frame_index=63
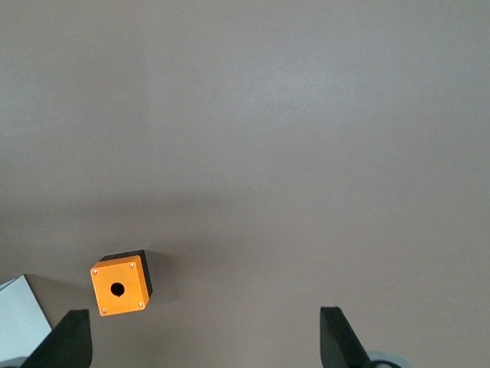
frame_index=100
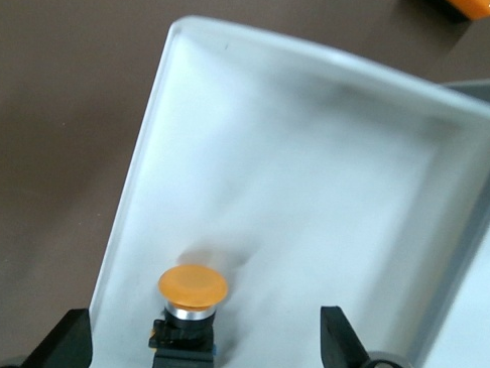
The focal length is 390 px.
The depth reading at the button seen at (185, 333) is 22.9 centimeters.
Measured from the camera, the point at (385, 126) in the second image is 21.6 centimeters away.
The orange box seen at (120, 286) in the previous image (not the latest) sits 60.2 centimeters from the camera.
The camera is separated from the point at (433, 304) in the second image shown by 21.2 centimeters.
